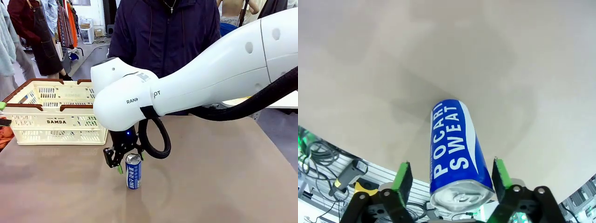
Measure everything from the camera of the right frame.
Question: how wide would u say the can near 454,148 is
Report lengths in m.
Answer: roughly 0.042 m

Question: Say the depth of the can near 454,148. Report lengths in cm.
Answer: roughly 12.5 cm

